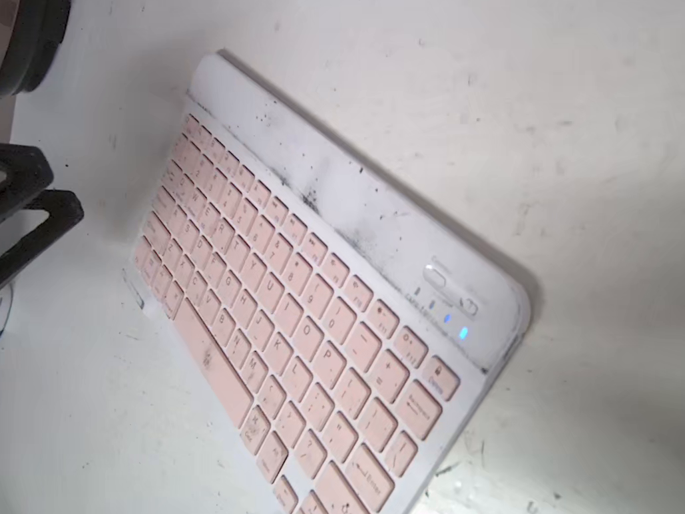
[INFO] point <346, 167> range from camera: 20.5 centimeters.
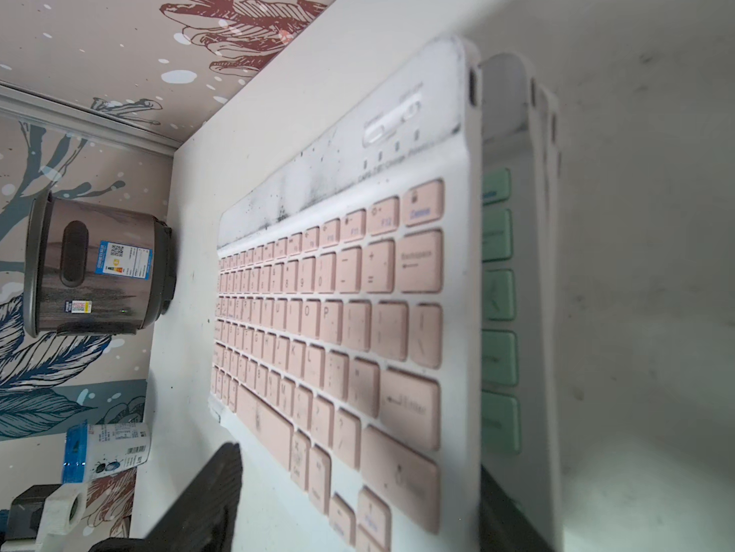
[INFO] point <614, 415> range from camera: 11.0 centimeters.
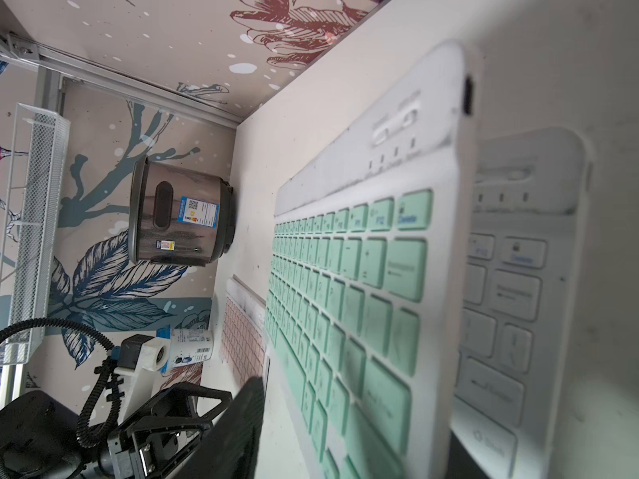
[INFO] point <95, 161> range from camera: 61.4 centimeters.
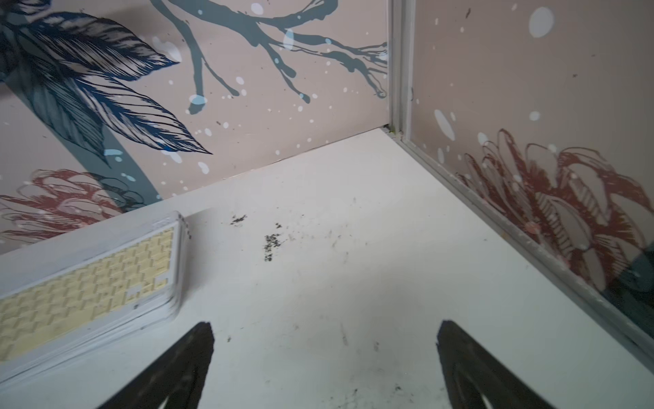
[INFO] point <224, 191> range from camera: 46.0 centimeters.
